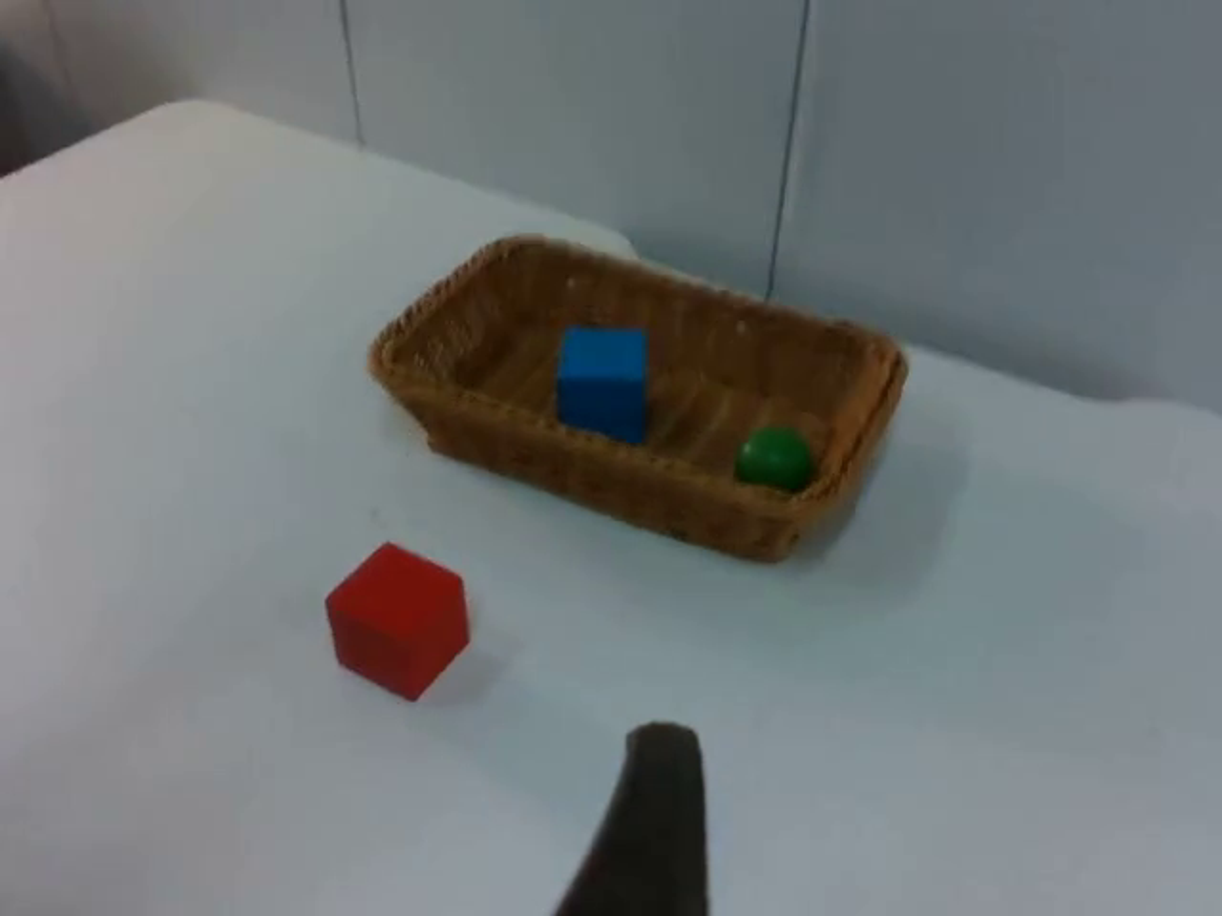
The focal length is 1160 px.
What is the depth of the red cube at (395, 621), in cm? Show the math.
Physical size ≈ 6.9 cm
Edge pixels: (353, 669), (444, 569)
Size in pixels = sqrt((444 - 353)^2 + (669 - 569)^2) = 135 px
Depth = focal length * physical size / size in pixels = 1160 * 6.9 / 135 = 59.3 cm
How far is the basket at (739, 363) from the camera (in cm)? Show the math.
Physical size ≈ 30.2 cm
Edge pixels: (392, 324), (865, 460)
Size in pixels = sqrt((865 - 392)^2 + (460 - 324)^2) = 492 px
Depth = focal length * physical size / size in pixels = 1160 * 30.2 / 492 = 71.2 cm
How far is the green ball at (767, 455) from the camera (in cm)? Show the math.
Physical size ≈ 4.1 cm
Edge pixels: (740, 450), (813, 464)
Size in pixels = sqrt((813 - 740)^2 + (464 - 450)^2) = 74 px
Depth = focal length * physical size / size in pixels = 1160 * 4.1 / 74 = 64.3 cm
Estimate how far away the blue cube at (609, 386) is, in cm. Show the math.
Physical size ≈ 5.2 cm
Edge pixels: (558, 386), (646, 386)
Size in pixels = 646 - 558 = 88 px
Depth = focal length * physical size / size in pixels = 1160 * 5.2 / 88 = 68.5 cm
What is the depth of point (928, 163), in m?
0.78
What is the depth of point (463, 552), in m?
0.66
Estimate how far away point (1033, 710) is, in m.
0.58
